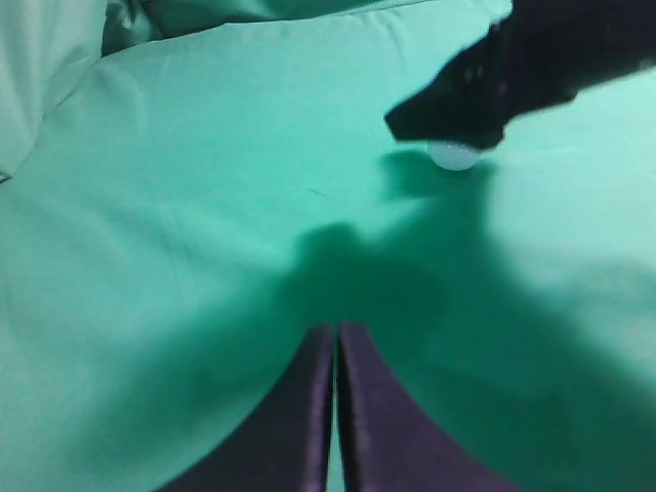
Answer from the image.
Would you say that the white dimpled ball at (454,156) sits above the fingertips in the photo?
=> Yes.
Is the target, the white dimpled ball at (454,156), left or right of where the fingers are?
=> Right.
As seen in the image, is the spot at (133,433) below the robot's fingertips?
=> Yes.
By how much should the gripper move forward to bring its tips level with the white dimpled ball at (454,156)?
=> Approx. 233 mm.
